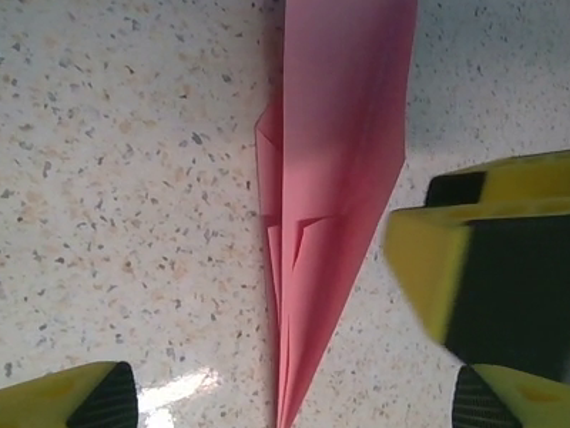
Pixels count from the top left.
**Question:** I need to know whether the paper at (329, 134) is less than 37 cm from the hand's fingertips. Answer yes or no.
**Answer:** yes

